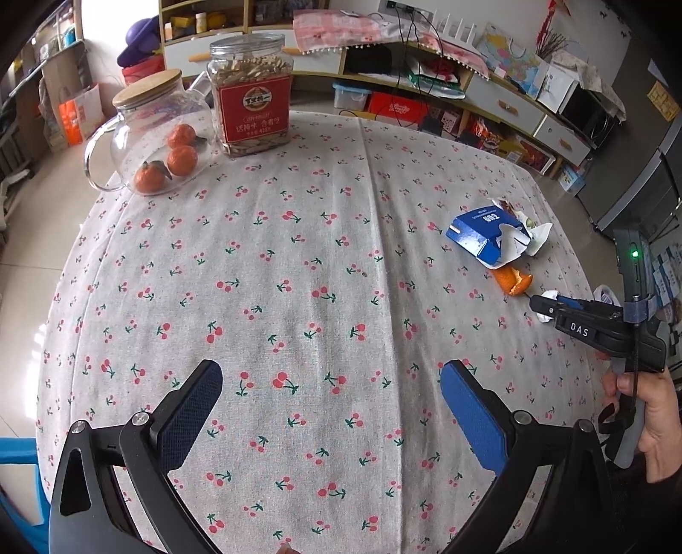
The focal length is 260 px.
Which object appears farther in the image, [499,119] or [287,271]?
[499,119]

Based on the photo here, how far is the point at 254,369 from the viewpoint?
0.174 meters

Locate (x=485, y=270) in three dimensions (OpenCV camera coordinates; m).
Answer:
(0.166, -0.018, 0.252)

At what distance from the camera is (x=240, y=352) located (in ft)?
0.583

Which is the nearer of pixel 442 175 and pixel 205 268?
pixel 205 268

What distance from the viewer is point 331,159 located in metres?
0.290

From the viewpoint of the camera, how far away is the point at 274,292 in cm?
20.3

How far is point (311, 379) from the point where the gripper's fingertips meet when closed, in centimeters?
5.6

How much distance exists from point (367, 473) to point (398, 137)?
423 mm

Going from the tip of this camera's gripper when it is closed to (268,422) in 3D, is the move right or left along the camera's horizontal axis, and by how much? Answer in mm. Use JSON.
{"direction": "left", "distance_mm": 44}

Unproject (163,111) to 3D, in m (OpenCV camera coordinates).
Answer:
(-0.185, -0.191, 0.190)

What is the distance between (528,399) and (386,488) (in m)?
0.166

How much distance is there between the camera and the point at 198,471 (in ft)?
0.431

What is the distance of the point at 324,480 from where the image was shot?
0.142m

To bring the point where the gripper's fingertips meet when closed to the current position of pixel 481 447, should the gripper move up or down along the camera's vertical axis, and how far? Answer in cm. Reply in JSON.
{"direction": "down", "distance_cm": 1.7}

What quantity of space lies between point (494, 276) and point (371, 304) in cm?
15.6

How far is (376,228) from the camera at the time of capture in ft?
0.796

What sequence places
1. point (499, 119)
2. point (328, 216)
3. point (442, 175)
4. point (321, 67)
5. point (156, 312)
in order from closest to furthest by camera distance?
point (156, 312) < point (328, 216) < point (442, 175) < point (321, 67) < point (499, 119)

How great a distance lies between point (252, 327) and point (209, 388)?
0.101 meters

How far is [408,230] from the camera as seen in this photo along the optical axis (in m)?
0.260

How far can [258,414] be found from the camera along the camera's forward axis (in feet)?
0.522

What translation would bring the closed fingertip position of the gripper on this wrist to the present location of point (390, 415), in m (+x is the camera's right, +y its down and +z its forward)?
(0.041, 0.057, 0.038)

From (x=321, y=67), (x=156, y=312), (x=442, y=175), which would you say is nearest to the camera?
(x=156, y=312)

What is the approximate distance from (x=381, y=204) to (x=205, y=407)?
9.71 inches

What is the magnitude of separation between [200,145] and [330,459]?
1.231 ft

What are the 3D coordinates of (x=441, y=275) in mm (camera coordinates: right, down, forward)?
(105, -11, 239)
